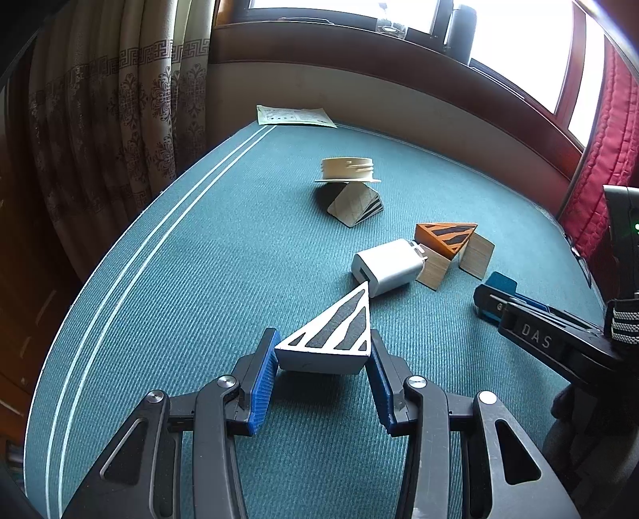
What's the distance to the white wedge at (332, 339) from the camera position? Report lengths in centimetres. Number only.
10.2
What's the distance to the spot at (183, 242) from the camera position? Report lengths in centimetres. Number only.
16.7
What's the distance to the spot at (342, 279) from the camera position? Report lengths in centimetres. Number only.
17.1
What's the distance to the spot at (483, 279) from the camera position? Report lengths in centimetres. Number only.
20.2
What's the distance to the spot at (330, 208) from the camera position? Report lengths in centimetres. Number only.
22.0
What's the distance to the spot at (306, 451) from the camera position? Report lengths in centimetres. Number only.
9.6
